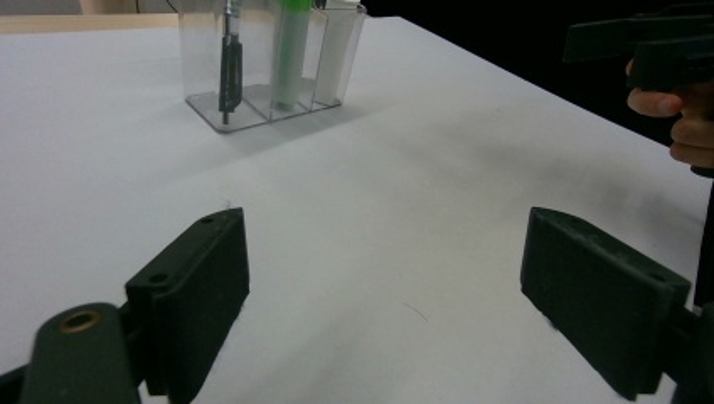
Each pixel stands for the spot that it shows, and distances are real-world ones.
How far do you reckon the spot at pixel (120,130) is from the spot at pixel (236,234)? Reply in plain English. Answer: 8.2 inches
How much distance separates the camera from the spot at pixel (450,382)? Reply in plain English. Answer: Its depth is about 6.6 inches.
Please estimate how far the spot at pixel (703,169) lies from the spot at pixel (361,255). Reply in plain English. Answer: Best guess: 10.1 inches.
